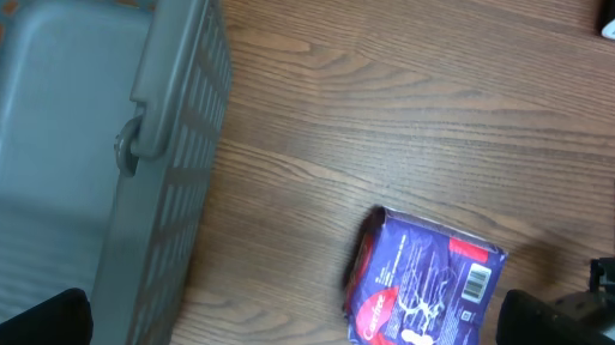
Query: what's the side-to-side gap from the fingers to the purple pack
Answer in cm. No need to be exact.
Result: 13 centimetres right
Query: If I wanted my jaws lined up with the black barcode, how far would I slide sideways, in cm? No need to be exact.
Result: 17 centimetres right
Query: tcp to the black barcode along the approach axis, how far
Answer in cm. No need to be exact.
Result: 20 centimetres
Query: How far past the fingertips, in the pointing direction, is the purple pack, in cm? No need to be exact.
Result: 21 centimetres
